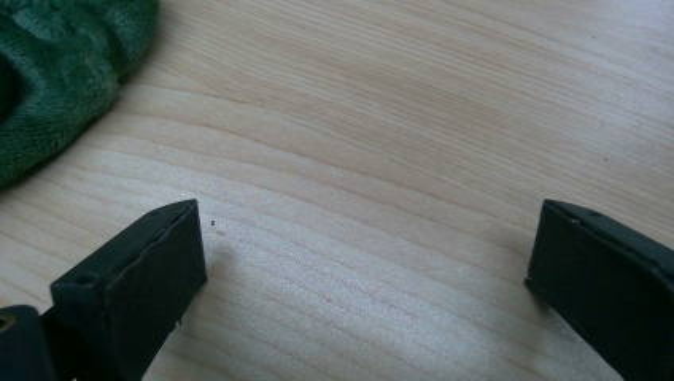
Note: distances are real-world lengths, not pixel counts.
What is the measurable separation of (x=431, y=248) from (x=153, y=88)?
11.3 centimetres

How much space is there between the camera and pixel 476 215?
0.342ft

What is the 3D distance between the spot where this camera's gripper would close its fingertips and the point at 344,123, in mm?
31

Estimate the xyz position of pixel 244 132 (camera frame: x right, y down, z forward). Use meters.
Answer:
(-0.031, -0.020, 0.118)

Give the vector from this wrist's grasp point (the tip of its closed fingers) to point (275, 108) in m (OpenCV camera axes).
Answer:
(-0.030, -0.035, 0.010)

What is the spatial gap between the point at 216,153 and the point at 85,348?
0.07m

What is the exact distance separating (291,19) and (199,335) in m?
0.12

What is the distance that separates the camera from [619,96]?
12.6 centimetres

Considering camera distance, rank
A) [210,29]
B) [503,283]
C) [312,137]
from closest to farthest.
[503,283] → [312,137] → [210,29]

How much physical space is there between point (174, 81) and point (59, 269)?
2.86 inches

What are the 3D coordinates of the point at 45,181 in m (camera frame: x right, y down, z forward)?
(-0.093, -0.003, 0.109)

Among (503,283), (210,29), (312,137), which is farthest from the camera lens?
(210,29)

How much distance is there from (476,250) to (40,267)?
0.405ft

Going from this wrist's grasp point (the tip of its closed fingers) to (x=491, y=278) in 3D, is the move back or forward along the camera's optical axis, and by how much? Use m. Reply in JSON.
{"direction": "back", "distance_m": 0.017}

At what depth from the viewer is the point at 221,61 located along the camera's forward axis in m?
0.13

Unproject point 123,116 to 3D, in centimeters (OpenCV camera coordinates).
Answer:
(-7.5, -2.6, 12.1)

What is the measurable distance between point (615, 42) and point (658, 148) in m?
0.05

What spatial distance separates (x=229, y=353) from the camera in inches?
3.40

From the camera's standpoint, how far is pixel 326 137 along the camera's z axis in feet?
0.38

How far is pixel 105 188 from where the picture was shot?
10.8cm

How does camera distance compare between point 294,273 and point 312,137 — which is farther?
point 312,137

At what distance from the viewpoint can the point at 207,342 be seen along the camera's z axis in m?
0.09

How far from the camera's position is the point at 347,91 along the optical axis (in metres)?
0.13

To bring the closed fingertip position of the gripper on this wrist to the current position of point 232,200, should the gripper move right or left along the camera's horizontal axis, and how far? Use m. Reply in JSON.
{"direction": "left", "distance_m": 0.041}

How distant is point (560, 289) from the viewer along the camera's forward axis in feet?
0.24

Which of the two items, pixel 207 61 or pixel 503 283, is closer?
pixel 503 283
